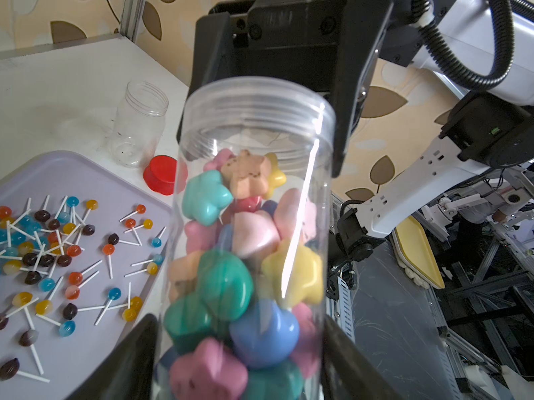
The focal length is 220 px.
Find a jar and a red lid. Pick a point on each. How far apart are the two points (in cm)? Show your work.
Jar: at (139, 122), depth ≈ 34.7 cm
Red lid: at (159, 172), depth ≈ 40.4 cm
Difference across the image ≈ 6.7 cm
Depth difference = 40.4 - 34.7 = 5.7 cm
Distance = √(difference across the image² + depth difference²) = √(6.7² + 5.7²) = 8.8 cm
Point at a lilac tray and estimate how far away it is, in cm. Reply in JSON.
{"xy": [59, 174], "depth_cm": 33.6}
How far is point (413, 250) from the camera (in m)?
0.801
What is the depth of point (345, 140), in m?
0.093
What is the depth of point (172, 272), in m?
0.076
